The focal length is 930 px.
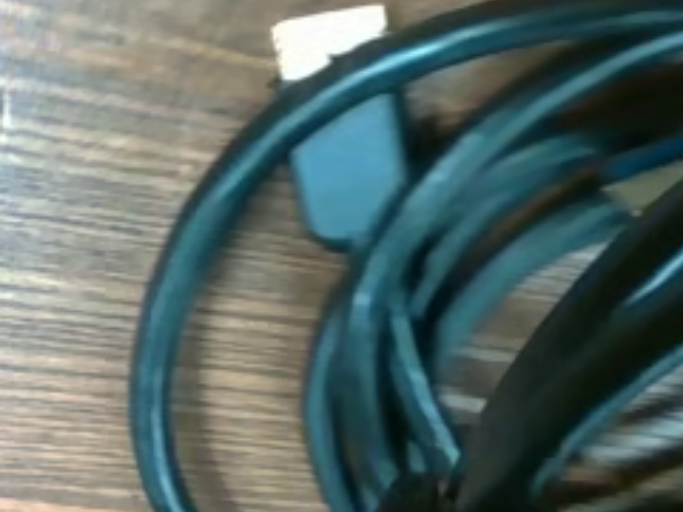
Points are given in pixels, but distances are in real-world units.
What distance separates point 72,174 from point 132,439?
0.040 meters

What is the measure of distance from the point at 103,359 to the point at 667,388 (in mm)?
83

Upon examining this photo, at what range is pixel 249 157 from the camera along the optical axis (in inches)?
4.35

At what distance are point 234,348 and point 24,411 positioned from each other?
3.0cm

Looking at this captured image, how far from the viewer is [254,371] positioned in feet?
0.443

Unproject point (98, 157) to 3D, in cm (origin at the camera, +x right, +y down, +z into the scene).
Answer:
(-2.9, -1.2, 11.6)

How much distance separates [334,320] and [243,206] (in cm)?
2.0

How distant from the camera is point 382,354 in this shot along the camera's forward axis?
0.125 metres

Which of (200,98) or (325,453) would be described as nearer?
(200,98)

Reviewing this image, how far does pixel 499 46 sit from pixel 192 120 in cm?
3.8

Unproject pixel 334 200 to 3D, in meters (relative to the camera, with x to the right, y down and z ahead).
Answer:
(0.000, -0.007, 0.113)

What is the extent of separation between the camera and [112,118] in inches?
4.44

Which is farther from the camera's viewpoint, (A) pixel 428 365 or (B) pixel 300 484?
(B) pixel 300 484

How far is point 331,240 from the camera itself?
0.116 m

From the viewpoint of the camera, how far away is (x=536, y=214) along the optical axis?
0.118 m

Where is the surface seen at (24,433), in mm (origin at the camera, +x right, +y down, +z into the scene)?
(-43, 25, 137)

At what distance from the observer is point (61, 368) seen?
0.132 meters

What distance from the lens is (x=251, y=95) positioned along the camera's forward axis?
0.112 meters

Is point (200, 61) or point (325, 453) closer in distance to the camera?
point (200, 61)

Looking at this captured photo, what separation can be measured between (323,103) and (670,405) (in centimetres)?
7.8

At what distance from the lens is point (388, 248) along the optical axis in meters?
0.115
